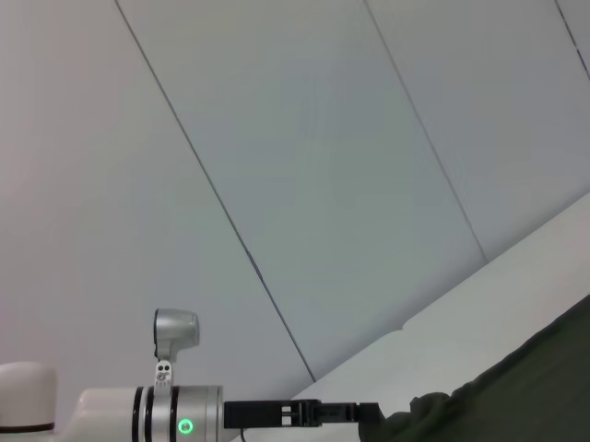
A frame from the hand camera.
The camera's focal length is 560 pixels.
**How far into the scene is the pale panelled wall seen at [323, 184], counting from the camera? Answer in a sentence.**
The camera's distance to the pale panelled wall seen at [323, 184] comes out to 92cm.

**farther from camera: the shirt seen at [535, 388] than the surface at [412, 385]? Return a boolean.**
False

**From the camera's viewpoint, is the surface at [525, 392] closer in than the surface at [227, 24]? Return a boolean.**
True

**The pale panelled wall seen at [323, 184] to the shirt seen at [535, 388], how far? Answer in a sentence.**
Measured point to point, the pale panelled wall seen at [323, 184] and the shirt seen at [535, 388] are 47cm apart.

